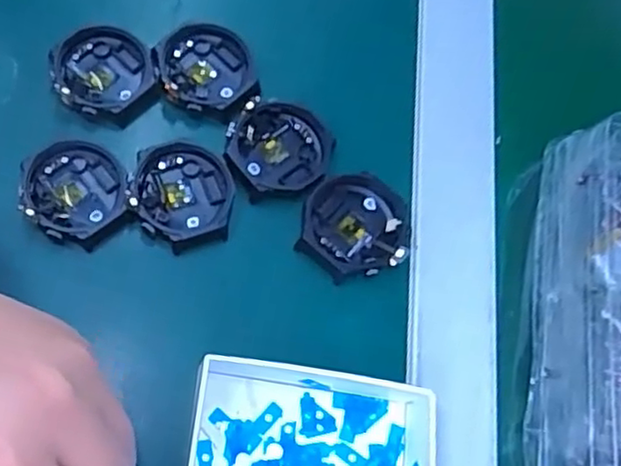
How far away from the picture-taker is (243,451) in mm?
278

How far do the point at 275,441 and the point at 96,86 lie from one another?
19.6 cm

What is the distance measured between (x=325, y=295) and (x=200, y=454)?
0.100m

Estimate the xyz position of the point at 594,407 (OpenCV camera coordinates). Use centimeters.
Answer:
(11.2, 7.3, 29.8)

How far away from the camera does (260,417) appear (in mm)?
286

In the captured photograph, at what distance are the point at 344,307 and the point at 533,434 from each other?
0.318 ft

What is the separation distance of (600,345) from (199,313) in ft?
0.575

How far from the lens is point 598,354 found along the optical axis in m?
0.305

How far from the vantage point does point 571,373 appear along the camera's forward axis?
0.306m

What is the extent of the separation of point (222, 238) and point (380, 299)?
81mm

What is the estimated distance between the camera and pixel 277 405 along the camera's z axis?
0.950ft

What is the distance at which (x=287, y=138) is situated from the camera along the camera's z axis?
34.1 centimetres

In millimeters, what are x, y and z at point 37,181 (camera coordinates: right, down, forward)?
(-131, -25, 296)

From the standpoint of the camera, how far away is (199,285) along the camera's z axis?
32.7 centimetres

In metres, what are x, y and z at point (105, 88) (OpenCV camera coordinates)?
(-0.106, -0.074, 0.328)

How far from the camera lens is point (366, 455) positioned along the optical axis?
293mm

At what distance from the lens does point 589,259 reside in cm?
31.7
